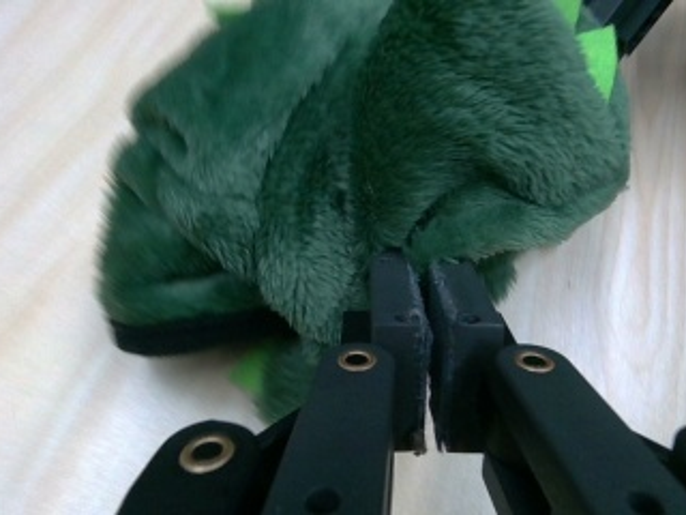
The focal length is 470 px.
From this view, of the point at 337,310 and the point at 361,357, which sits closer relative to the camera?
the point at 361,357

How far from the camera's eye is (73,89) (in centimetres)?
20.0

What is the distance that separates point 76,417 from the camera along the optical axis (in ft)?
0.44

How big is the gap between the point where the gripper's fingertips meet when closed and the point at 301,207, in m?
0.04

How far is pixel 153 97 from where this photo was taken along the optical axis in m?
0.10

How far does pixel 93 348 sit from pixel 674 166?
0.23 m

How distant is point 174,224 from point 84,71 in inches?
4.96

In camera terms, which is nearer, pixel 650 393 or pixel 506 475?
pixel 506 475

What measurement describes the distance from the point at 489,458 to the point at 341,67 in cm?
10.0

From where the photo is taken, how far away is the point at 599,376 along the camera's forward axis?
140 millimetres

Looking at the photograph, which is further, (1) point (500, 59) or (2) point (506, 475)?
(1) point (500, 59)

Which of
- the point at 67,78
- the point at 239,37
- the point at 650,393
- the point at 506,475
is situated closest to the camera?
the point at 506,475

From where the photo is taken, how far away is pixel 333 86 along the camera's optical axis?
0.12m

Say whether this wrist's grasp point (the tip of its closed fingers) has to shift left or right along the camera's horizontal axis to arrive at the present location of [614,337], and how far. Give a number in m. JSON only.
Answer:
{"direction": "right", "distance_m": 0.071}

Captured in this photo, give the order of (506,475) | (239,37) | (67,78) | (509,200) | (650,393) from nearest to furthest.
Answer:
(506,475) → (509,200) → (239,37) → (650,393) → (67,78)

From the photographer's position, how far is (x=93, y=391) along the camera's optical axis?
13.7cm

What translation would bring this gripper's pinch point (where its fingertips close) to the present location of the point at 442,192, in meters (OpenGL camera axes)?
(0.003, 0.021, 0.016)

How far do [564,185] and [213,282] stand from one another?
0.297 ft

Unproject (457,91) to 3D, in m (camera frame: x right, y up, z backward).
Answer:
(0.027, 0.039, -0.107)

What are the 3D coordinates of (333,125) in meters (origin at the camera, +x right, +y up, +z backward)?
(-0.002, 0.035, -0.125)

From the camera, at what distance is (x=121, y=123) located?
0.626ft

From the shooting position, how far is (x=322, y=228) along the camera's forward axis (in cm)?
10.6

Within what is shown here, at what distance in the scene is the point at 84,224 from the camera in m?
0.17

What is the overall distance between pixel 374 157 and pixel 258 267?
44 millimetres

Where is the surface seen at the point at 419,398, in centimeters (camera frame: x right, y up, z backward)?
(1.3, -2.4, -7.9)

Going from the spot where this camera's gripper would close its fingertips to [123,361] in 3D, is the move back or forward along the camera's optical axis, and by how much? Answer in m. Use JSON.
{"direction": "forward", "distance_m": 0.029}

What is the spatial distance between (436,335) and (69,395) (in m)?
0.11
